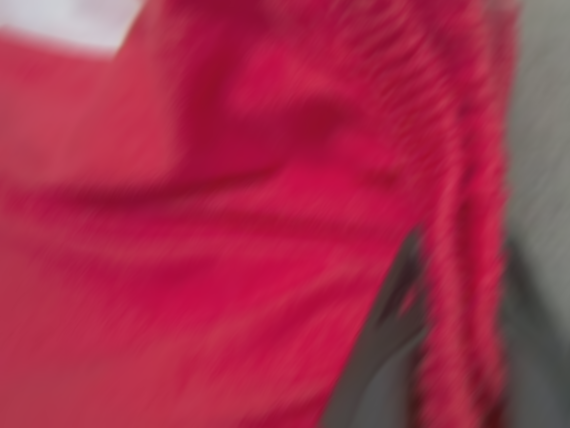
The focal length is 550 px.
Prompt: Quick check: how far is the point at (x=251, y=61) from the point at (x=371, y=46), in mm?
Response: 31 millimeters

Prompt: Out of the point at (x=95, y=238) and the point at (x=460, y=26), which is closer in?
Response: the point at (x=460, y=26)

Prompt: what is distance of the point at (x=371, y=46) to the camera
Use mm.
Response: 83 millimeters

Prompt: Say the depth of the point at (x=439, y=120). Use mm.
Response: 85 millimeters

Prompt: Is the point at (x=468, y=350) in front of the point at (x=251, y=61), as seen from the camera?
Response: yes

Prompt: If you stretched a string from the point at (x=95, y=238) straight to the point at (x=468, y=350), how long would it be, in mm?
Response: 87 millimeters

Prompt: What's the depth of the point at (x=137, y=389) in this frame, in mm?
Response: 112 millimeters

